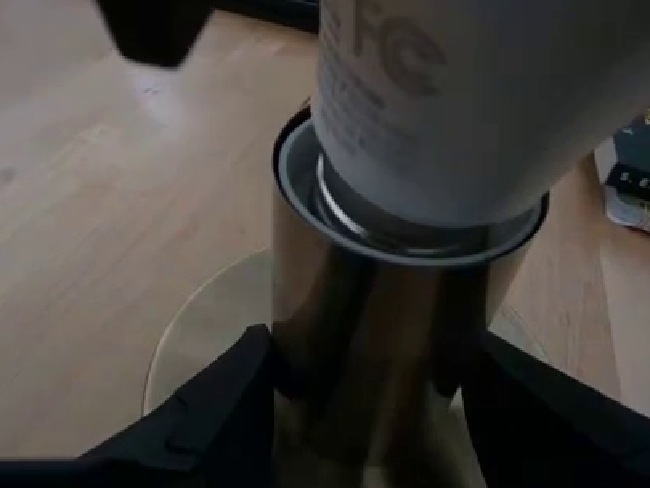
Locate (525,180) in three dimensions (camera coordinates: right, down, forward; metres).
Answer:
(0.024, -0.008, 0.063)

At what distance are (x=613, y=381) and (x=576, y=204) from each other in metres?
0.122

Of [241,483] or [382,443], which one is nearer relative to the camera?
[241,483]

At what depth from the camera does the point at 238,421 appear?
70 millimetres

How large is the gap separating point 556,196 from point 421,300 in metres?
0.245

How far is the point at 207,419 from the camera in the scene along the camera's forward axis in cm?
6.6

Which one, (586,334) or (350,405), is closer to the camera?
(350,405)

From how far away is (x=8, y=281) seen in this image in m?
0.188

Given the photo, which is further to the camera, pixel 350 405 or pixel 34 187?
pixel 34 187

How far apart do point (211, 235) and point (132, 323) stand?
0.055 metres

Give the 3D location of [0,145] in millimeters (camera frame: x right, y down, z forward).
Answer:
(-158, -48, 251)

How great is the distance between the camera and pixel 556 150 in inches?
2.32

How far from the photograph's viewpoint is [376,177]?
0.068 m

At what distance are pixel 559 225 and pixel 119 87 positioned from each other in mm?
262

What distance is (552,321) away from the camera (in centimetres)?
21.3

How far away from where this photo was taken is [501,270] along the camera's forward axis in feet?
0.245

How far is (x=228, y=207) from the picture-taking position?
0.786 feet

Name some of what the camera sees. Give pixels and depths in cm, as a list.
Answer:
- lightbulb [448, 116]: 5.7 cm
- socket [365, 325]: 7.9 cm
